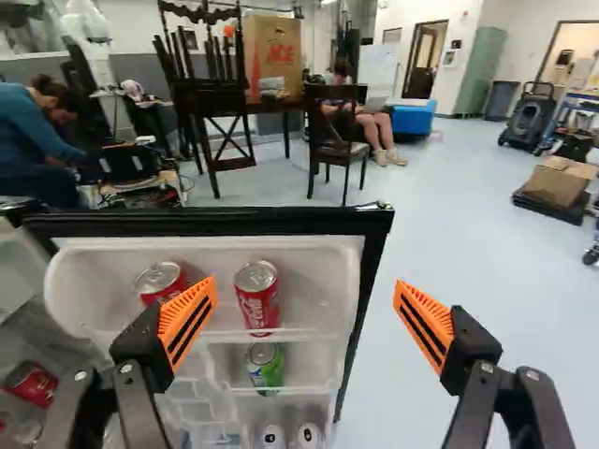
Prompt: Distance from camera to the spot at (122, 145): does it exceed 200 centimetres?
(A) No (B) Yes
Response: A

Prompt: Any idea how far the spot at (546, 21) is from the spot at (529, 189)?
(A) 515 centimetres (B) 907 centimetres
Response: A

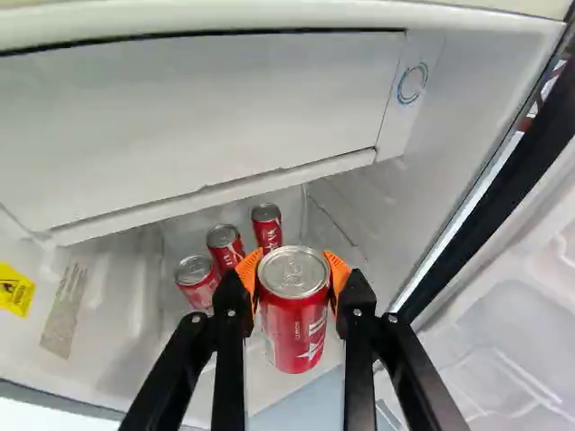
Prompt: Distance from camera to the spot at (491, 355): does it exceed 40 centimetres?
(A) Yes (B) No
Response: B

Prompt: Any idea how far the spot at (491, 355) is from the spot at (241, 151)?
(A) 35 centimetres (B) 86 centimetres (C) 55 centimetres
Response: A

